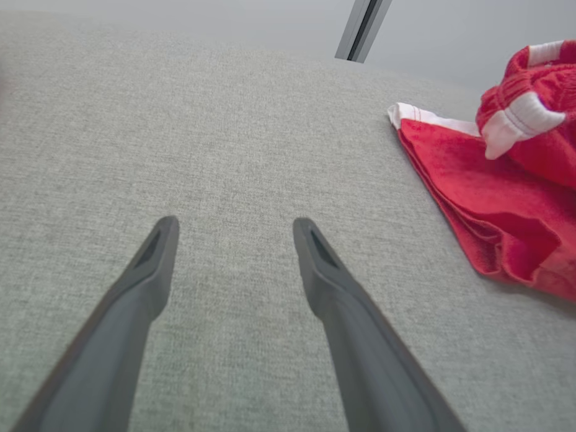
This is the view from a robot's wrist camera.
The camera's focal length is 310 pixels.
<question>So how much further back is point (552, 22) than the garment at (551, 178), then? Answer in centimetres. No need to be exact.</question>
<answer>roughly 46 cm</answer>
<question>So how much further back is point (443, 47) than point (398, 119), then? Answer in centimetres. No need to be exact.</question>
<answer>roughly 44 cm</answer>
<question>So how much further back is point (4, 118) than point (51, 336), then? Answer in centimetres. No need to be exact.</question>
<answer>roughly 6 cm</answer>
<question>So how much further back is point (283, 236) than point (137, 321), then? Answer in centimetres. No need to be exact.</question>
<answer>roughly 8 cm</answer>
